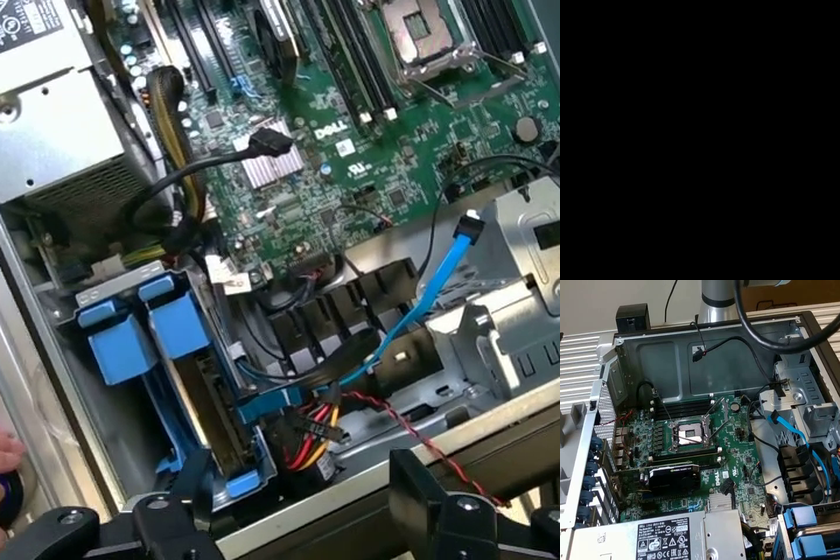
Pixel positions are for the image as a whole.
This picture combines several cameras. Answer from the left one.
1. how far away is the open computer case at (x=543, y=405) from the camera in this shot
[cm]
22.4
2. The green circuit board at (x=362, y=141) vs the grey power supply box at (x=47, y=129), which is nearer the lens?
grey power supply box
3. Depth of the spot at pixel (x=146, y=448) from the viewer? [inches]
9.9
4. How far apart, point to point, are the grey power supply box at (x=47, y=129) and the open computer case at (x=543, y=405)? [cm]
27.1
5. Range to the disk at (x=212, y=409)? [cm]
22.8
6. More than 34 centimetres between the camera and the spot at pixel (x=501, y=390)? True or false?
false
